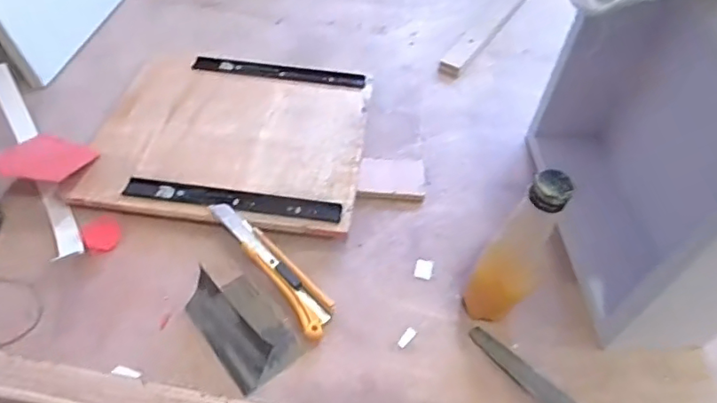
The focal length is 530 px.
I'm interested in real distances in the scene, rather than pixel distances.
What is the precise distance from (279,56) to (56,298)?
0.437 metres

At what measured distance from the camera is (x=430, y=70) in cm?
79.7

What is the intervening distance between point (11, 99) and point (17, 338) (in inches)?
11.75

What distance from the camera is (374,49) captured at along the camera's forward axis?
32.19 inches

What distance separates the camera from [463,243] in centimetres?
60.8

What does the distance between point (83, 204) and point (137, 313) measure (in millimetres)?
148

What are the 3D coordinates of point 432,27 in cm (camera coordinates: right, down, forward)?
(12.0, -28.1, 85.9)

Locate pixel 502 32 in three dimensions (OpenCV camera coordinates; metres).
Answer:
(0.234, -0.275, 0.862)

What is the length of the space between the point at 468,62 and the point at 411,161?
0.213 meters

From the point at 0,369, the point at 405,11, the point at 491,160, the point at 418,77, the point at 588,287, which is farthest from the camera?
the point at 405,11

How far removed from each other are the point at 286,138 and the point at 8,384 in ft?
1.248

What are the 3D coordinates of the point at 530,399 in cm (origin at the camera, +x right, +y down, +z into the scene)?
(16.1, 18.6, 49.6)

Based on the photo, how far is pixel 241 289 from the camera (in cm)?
54.9

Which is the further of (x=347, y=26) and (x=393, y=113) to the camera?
(x=347, y=26)

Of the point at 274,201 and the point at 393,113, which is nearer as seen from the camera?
the point at 274,201

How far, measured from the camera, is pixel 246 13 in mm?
852

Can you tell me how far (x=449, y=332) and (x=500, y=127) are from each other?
315 mm

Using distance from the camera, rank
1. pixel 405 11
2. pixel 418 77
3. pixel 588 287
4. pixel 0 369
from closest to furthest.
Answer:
pixel 0 369 < pixel 588 287 < pixel 418 77 < pixel 405 11

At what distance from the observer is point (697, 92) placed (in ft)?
1.826

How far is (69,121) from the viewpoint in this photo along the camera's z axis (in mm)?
664

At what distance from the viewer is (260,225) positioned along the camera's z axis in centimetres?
57.2

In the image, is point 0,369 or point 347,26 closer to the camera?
point 0,369

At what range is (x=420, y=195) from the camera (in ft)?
2.069
